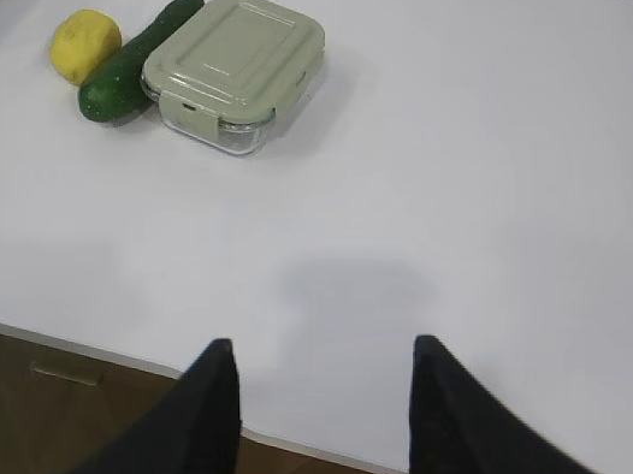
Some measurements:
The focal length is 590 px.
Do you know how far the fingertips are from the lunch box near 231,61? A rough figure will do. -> Something like 36 cm.
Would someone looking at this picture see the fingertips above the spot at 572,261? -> No.
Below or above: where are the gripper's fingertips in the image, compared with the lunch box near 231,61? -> In the image, the gripper's fingertips are below the lunch box near 231,61.
